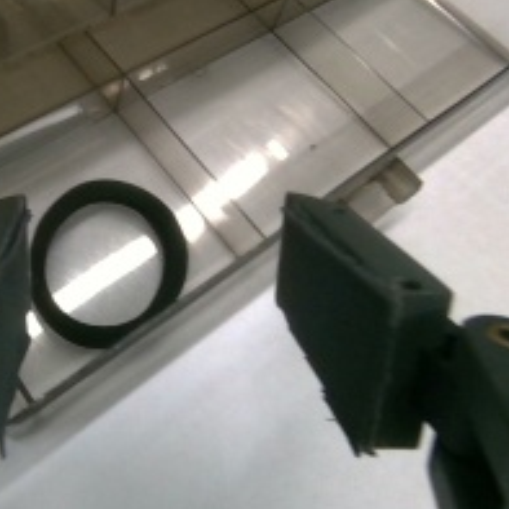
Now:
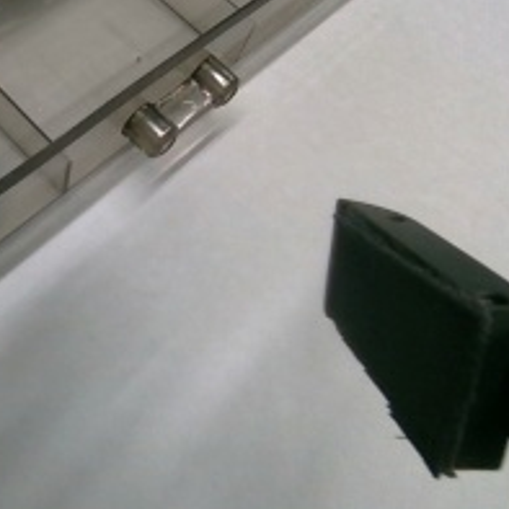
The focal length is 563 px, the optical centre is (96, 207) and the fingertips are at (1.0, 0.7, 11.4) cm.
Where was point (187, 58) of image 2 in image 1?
[376, 163]
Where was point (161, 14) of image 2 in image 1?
[332, 103]
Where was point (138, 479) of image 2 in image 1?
out of view
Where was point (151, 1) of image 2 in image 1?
[322, 89]
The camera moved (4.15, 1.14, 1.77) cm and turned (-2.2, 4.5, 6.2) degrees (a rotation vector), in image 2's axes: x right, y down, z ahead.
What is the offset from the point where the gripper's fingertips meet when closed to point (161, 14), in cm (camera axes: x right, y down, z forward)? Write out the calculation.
Same point in image 1: (332, 103)
Lens distortion: small
Without the rotation = (332, 103) rotated by (2.2, -4.5, -6.2) degrees = (270, 62)
Disparity in x = 270 - 161 = 109 px
Pixels from centre = 270 - 96 = 174 px
Depth = (focal length * move right - pixels from centre * move ahead) / disparity = (563 * 4.15 - 174 * 1.77) / 109 = (2336.45 - 307.98) / 109 = 2028.47 / 109 = 18.6 cm
Right of the camera = (x - centre x) * depth / focal length = (161 - 96) * 18.6 / 563 = 2.1 cm
Down from the camera = (y - centre y) * depth / focal length = (14 - 207) * 18.6 / 563 = -6.4 cm
Offset = (right, down, depth) - fingertips = (2.1, -6.4, 18.6) - (1.0, 0.7, 11.4) = (1.1, -7.1, 7.2) cm
Between the fingers? no
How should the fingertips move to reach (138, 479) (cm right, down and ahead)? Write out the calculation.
Same point in image 1: out of view, so can't triangulate
Depth by eye ≈ 12.1 cm
Right of the camera = (x - centre x) * depth / focal length = (138 - 96) * 12.1 / 563 = 0.9 cm
Down from the camera = (y - centre y) * depth / focal length = (479 - 207) * 12.1 / 563 = 5.8 cm
Offset = (right, down, depth) - fingertips = (0.9, 5.8, 12.1) - (1.0, 0.7, 11.4) = (-0.1, 5.1, 0.7) cm
Between the fingers? no
